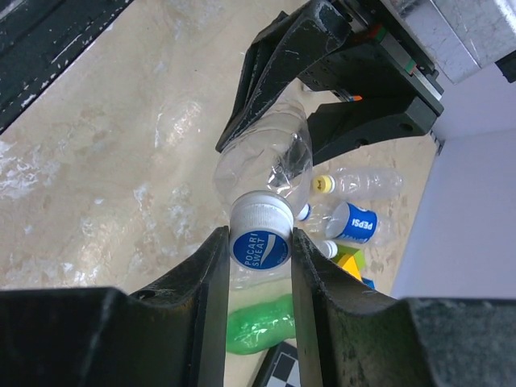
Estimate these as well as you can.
If a slot were just wide enough for the white bottle cap at (x=262, y=218) to pass through, could the blue-labelled bottle at (x=262, y=176) pass through it too?
[A] yes [B] no
=> [B] no
Holding which one near the lens would still let the robot see more of the scene, the blue-labelled bottle at (x=262, y=176) or the white bottle cap at (x=262, y=218)?
[A] the white bottle cap [B] the blue-labelled bottle
=> [A] the white bottle cap
